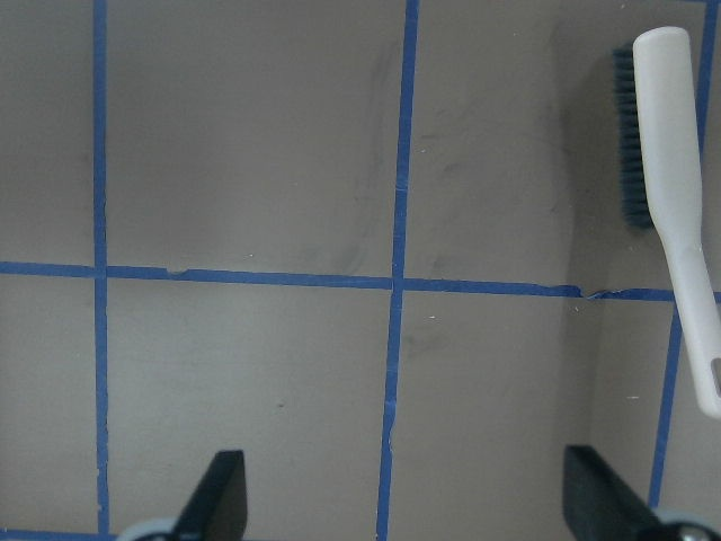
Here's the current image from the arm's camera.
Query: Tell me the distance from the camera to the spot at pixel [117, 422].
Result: About 17.6 inches
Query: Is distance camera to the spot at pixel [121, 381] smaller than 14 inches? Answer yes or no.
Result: No
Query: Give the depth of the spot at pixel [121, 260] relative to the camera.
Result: About 16.9 inches
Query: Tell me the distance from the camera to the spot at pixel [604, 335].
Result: About 17.4 inches
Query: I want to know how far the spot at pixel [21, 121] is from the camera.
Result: About 16.2 inches
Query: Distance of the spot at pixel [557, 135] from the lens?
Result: About 16.5 inches
